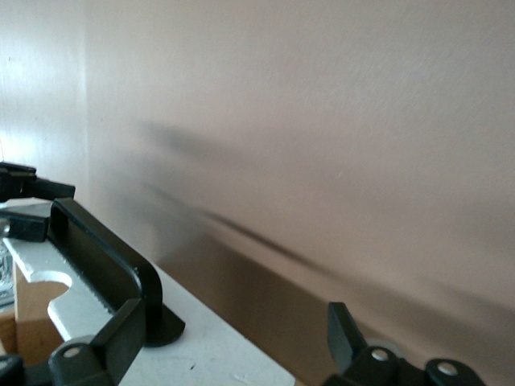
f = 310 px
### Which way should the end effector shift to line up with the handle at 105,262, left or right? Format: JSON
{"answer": "left"}

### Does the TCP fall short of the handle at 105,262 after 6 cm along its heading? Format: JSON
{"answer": true}

